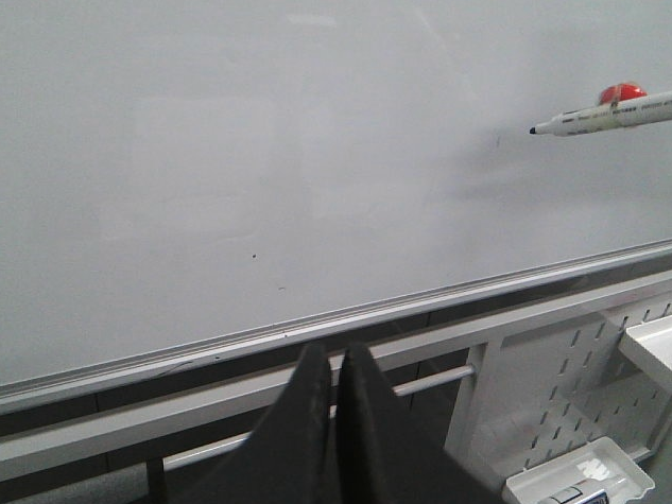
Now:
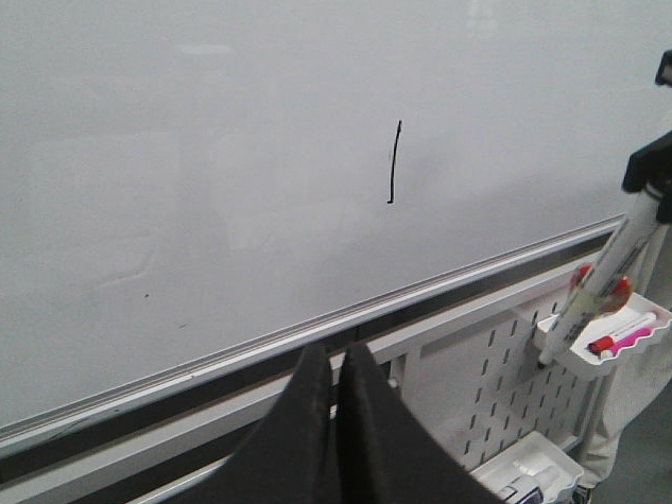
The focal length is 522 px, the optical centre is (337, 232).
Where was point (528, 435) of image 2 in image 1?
[598, 440]
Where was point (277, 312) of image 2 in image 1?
[368, 286]
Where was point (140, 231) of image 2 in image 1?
[255, 196]
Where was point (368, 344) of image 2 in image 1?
[450, 328]
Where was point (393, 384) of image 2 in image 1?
[468, 371]
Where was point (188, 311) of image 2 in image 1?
[288, 275]
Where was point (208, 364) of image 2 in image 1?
[300, 326]
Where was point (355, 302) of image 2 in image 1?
[443, 286]
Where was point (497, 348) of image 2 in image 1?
[579, 349]
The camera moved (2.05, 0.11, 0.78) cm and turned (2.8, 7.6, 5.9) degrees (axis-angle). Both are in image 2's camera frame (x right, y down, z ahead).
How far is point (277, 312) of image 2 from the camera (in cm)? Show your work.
Match in image 1: (368, 286)
Lens distortion: small
With the camera's turn undone = (368, 286) rotated by (-2.8, -7.6, -5.9) degrees = (305, 312)
Disparity in x = 305 - 277 = 28 px
Pixels from centre = 305 - 337 = -32 px
Depth = (focal length * move right - pixels from centre * move ahead) / disparity = (522 * 2.05 - (-32) * 0.78) / 28 = (1070.1 - (-24.96)) / 28 = 1095.06 / 28 = 39.1 cm
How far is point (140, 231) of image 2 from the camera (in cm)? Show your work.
Match in image 1: (255, 196)
Lens distortion: small
With the camera's turn undone = (255, 196) rotated by (-2.8, -7.6, -5.9) degrees = (180, 233)
Disparity in x = 180 - 140 = 40 px
Pixels from centre = 180 - 337 = -157 px
Depth = (focal length * move right - pixels from centre * move ahead) / disparity = (522 * 2.05 - (-157) * 0.78) / 40 = (1070.1 - (-122.46)) / 40 = 1192.56 / 40 = 29.8 cm
